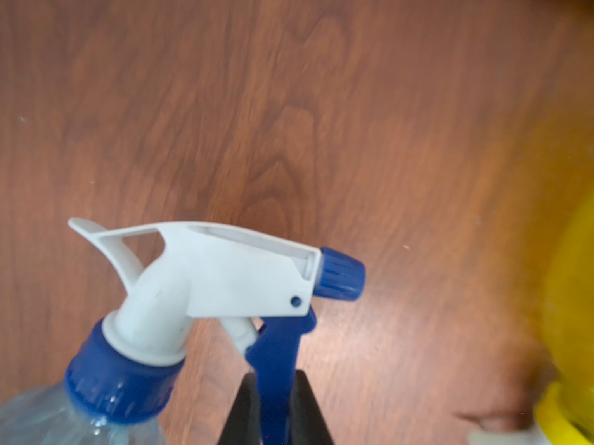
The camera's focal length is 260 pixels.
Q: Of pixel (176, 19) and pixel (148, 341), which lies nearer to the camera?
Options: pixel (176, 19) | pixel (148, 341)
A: pixel (148, 341)
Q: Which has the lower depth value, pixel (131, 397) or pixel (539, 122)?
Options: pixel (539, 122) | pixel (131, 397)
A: pixel (131, 397)
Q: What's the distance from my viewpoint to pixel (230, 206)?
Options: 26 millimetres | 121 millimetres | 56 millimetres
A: 121 millimetres
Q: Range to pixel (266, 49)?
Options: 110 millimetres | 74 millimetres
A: 110 millimetres
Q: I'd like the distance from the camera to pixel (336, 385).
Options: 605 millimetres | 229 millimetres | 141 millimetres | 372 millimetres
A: 141 millimetres
